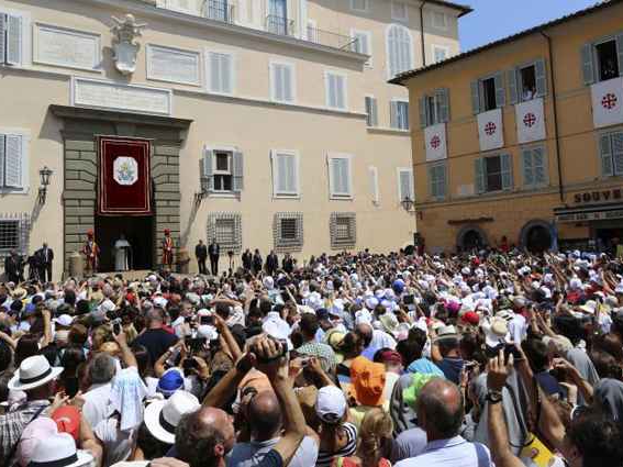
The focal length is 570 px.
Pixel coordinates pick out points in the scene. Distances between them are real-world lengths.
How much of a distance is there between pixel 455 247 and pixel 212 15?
1648 cm

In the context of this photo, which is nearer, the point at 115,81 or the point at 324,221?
the point at 115,81

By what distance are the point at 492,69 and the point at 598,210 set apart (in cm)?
871

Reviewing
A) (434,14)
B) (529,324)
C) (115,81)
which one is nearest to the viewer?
(529,324)

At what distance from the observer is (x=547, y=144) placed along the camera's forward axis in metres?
25.3

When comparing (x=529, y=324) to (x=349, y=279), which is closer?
(x=529, y=324)

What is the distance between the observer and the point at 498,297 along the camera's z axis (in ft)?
33.4

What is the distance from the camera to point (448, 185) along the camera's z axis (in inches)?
1147

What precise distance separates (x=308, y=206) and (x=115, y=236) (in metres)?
9.15

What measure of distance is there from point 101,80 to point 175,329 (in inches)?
724

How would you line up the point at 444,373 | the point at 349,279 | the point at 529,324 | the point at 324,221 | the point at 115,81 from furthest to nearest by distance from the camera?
the point at 324,221
the point at 115,81
the point at 349,279
the point at 529,324
the point at 444,373

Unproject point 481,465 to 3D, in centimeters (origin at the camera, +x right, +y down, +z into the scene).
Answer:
(82, 112, 276)

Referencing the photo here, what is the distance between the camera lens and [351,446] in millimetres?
3365

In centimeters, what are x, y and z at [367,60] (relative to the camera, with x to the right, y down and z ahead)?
(324, -999, 3313)

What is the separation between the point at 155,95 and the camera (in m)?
24.4

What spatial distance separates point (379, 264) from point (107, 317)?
1199 cm

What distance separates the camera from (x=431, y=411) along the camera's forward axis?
284cm

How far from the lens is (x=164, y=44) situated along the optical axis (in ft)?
81.3

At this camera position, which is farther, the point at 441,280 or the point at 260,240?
the point at 260,240

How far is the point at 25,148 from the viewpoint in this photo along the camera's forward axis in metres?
21.3

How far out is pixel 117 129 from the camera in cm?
2346

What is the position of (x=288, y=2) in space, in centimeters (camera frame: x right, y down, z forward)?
(-120, -1202, 2986)

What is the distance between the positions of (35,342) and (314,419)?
3163mm
